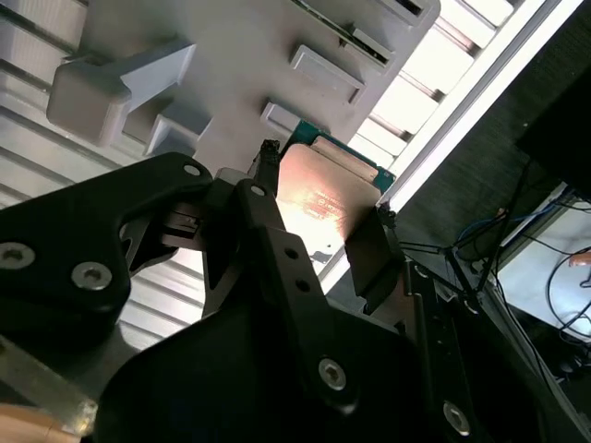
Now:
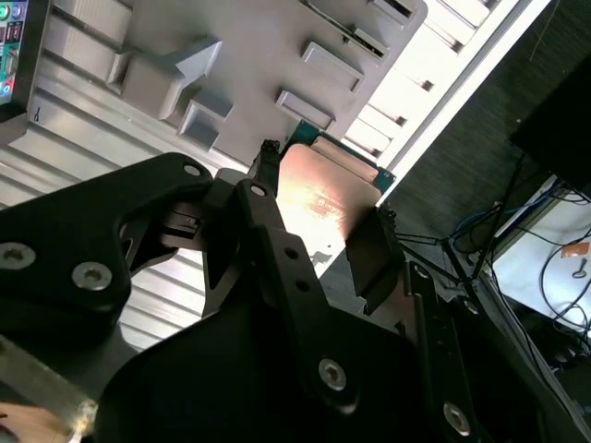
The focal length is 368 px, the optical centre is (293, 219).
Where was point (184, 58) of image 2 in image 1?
[137, 67]
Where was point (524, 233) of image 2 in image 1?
[531, 241]
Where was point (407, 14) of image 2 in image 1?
[417, 12]
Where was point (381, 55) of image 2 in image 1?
[385, 61]
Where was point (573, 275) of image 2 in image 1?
[581, 284]
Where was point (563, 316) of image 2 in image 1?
[570, 326]
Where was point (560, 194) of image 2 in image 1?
[568, 201]
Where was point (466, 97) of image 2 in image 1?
[484, 109]
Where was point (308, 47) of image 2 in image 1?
[298, 52]
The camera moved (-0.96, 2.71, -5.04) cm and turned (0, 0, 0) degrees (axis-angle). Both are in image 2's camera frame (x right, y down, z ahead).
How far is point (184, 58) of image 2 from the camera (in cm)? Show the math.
Same point in image 1: (137, 67)
Lens distortion: small
Corrected for the turn = (137, 67) rotated by (0, 0, 0) degrees = (137, 67)
Shift in x = 137 - 184 = -47 px
Pixels from centre = 137 - 293 = -156 px
Depth = (focal length × move right - pixels from centre × move ahead) / shift = (368 × (-0.96) - (-156) × (-5.04)) / (-47) = (-353.28 - 786.24) / (-47) = -1139.52 / (-47) = 24.2 cm
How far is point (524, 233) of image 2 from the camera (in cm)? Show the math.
Same point in image 1: (531, 241)
Lens distortion: small
Corrected for the turn = (531, 241) rotated by (0, 0, 0) degrees = (531, 241)
Shift in y = 241 - 233 = 8 px, too small to triangulate
Depth by eye ≈ 126.9 cm
